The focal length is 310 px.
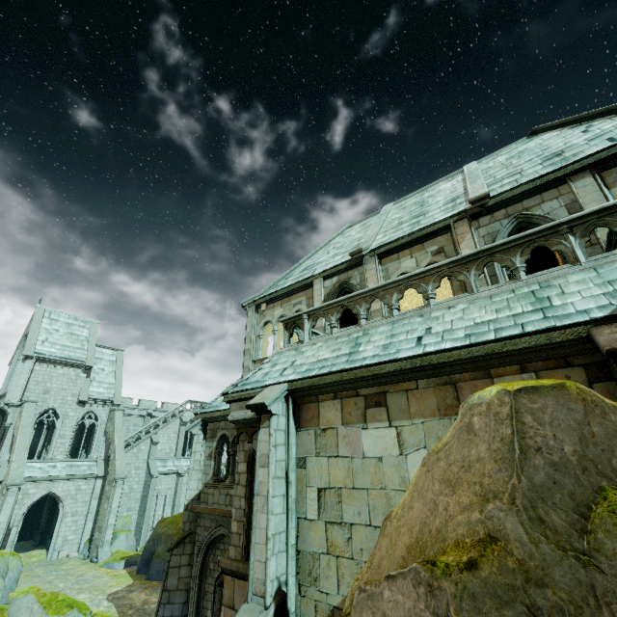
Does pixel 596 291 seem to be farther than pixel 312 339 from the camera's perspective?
No

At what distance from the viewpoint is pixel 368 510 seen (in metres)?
6.19

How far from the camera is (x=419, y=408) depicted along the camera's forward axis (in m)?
6.23

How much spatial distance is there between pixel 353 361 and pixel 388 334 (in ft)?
3.75

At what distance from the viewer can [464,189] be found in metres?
12.7

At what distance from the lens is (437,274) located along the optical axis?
7.93 m

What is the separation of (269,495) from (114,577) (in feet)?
74.9

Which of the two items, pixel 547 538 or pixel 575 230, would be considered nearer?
pixel 547 538

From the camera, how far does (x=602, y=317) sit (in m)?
4.91

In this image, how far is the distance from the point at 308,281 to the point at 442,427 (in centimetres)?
922

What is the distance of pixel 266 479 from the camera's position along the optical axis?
23.3 feet

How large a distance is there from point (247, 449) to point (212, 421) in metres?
5.19

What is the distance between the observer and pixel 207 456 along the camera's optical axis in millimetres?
12969

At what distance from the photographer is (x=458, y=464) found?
3539mm

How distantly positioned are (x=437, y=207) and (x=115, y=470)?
104ft

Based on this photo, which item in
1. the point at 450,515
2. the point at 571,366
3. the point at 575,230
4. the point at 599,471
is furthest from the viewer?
the point at 575,230

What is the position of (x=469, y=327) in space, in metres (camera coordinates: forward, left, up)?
(6.23, -3.24, -0.38)

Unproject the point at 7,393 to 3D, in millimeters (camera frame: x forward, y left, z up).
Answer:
(25797, 25192, -7134)

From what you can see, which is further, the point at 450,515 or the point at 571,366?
the point at 571,366

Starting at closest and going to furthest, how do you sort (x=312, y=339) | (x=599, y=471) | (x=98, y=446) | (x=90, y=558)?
(x=599, y=471) < (x=312, y=339) < (x=90, y=558) < (x=98, y=446)

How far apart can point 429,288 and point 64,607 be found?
2083cm

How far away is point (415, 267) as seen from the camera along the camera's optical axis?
36.2 ft

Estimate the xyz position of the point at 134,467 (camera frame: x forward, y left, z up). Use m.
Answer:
(32.22, 18.17, -16.56)
